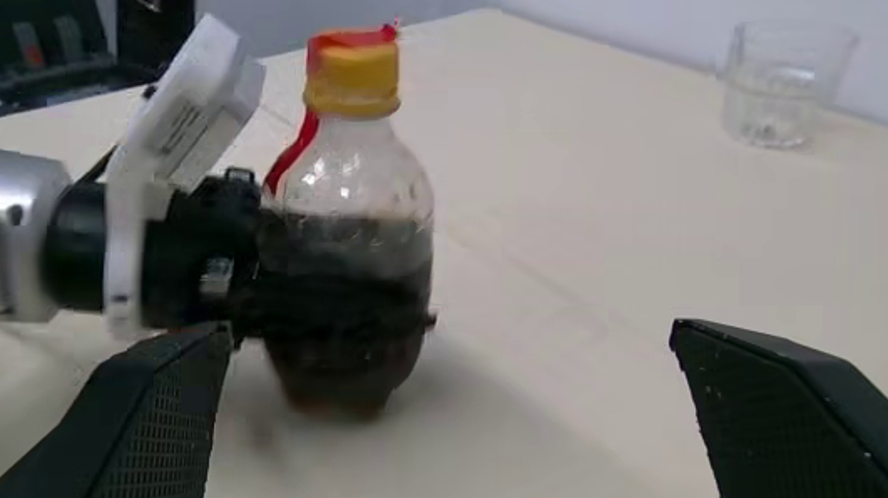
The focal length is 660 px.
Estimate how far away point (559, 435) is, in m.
0.29
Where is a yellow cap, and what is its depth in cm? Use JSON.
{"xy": [352, 74], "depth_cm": 22.6}
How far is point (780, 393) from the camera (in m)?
0.08
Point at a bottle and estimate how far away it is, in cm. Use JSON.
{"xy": [348, 194], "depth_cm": 24.2}
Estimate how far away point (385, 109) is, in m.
0.24
